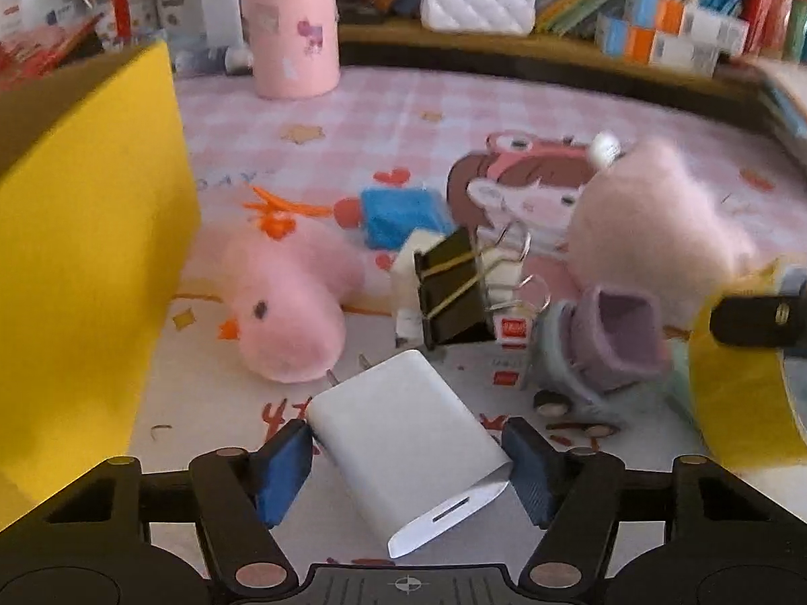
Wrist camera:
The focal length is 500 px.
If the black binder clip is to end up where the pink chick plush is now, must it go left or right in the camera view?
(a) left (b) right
a
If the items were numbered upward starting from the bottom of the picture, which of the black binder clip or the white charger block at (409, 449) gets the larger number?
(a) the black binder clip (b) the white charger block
a
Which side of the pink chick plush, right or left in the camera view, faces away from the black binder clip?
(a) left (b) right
a
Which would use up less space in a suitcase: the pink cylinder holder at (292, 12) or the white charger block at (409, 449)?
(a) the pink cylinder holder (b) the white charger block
b
